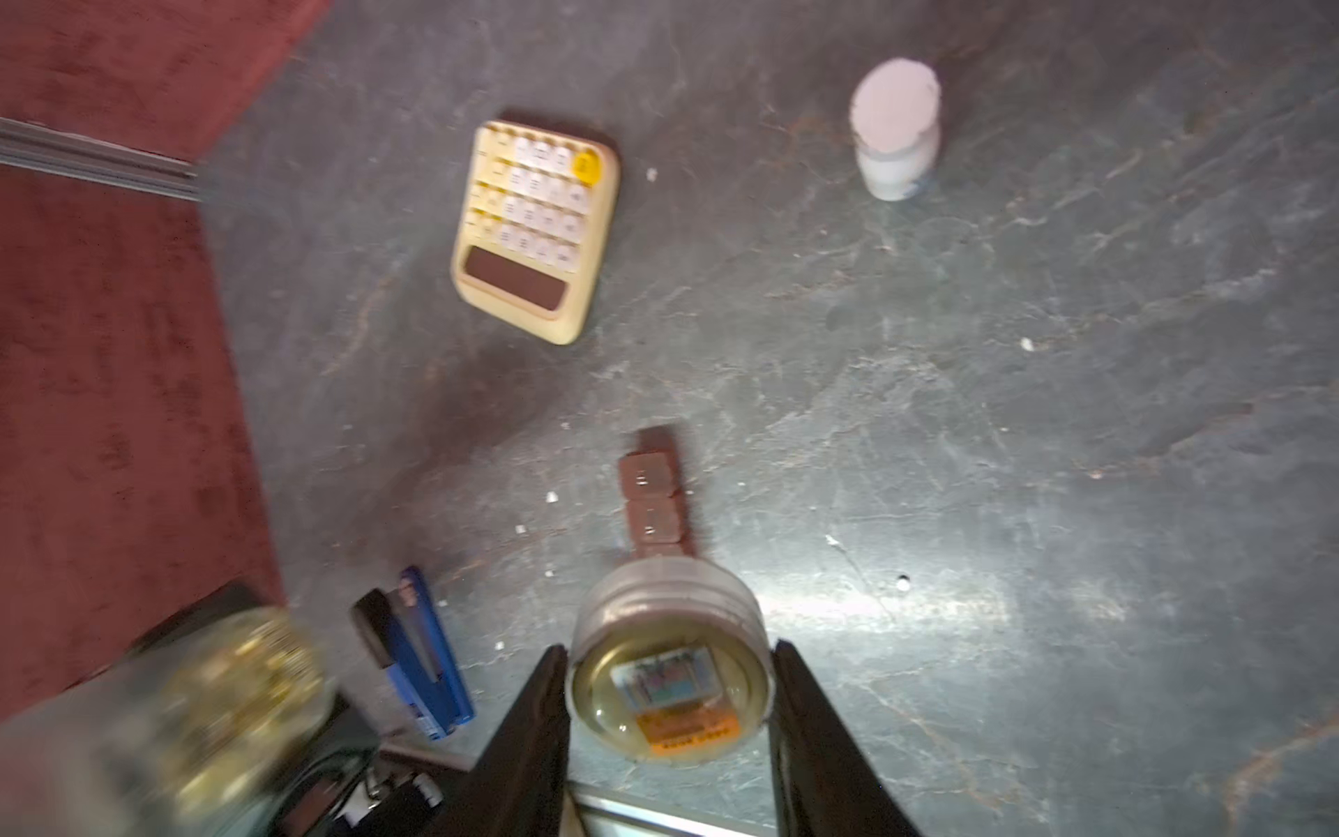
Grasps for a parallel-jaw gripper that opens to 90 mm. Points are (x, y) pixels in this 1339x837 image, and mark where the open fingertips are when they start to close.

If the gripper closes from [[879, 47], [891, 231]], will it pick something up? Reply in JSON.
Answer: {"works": true}

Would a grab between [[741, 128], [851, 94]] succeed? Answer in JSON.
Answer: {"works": false, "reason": "finger_hits_object"}

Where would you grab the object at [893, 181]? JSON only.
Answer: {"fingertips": [[834, 159], [967, 115]]}

